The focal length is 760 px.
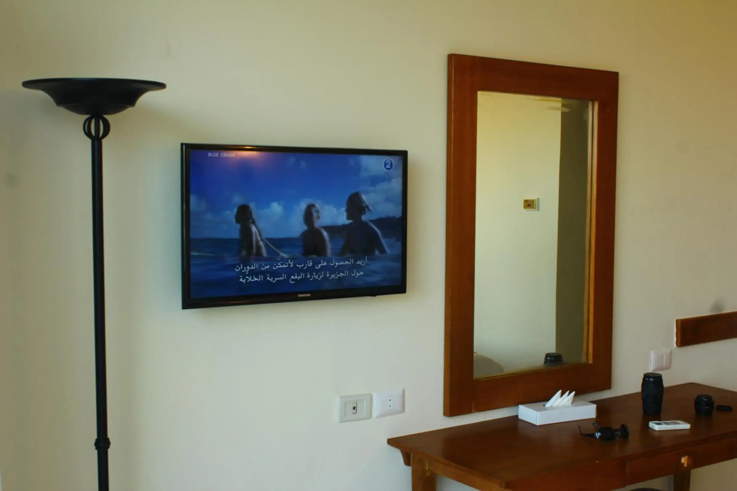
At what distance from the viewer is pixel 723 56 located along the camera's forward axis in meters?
3.26

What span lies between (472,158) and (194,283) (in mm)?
1038

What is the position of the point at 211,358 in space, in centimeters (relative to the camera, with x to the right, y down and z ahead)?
(-44, 32, 214)

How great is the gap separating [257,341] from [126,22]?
3.07 ft

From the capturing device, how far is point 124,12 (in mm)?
1950

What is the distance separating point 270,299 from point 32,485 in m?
0.76

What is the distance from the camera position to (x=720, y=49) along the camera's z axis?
10.6ft

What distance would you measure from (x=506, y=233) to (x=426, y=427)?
722 millimetres

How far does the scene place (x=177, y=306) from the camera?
2.08m

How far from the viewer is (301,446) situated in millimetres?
2303

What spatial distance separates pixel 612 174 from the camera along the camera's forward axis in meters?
2.91

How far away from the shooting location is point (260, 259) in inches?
83.4

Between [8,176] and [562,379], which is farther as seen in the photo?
[562,379]

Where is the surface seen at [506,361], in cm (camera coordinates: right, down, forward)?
(49, 41, 271)

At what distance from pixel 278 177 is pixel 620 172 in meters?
1.50

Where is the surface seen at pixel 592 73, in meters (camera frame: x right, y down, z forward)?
(0.83, -0.64, 2.82)

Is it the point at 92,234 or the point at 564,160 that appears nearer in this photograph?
the point at 92,234

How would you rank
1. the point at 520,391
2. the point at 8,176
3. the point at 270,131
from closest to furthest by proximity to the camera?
the point at 8,176 → the point at 270,131 → the point at 520,391

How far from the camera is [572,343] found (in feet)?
9.47

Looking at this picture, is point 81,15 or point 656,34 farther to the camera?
point 656,34

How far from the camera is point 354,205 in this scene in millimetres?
2266

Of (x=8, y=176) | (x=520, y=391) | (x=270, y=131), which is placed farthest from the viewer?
(x=520, y=391)

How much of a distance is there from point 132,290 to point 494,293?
1252 mm
